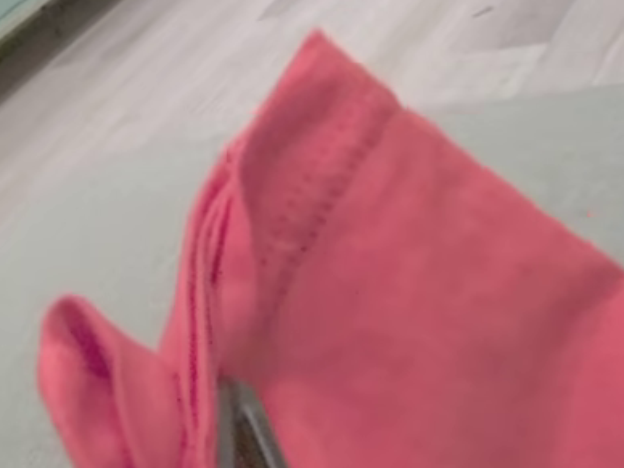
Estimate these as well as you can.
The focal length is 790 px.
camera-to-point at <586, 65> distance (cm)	116.1
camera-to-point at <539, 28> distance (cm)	130.2
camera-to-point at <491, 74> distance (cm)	123.7
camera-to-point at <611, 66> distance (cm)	113.5
